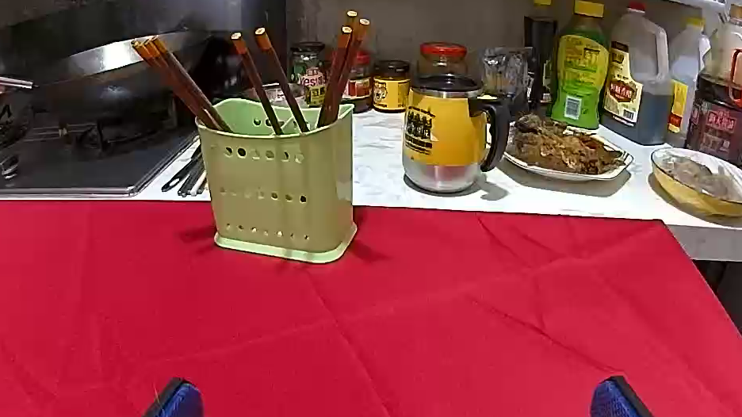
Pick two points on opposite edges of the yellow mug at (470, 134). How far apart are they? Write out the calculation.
Real size ≈ 12.3 cm
Edge pixels: (403, 131), (508, 136)
Apparent size = sqrt((508 - 403)^2 + (136 - 131)^2) = 105 px
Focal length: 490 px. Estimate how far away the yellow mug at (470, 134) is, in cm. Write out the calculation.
Distance = focal length * real size / apparent size = 490 * 12.3 / 105 = 57.4 cm
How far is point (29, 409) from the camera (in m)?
0.287
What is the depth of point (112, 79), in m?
0.590
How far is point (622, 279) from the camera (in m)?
0.445
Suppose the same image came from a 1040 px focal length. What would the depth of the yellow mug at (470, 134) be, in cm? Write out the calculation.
Distance = focal length * real size / apparent size = 1040 * 12.3 / 105 = 121.8 cm
